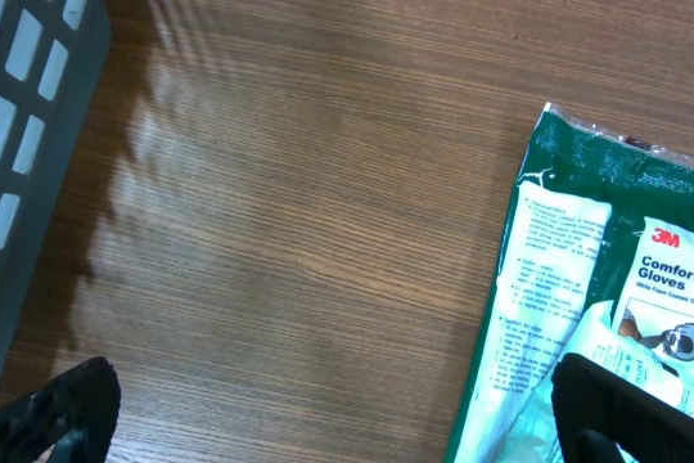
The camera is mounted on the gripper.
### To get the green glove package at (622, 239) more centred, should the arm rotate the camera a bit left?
No

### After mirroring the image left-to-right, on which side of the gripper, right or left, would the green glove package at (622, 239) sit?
Left

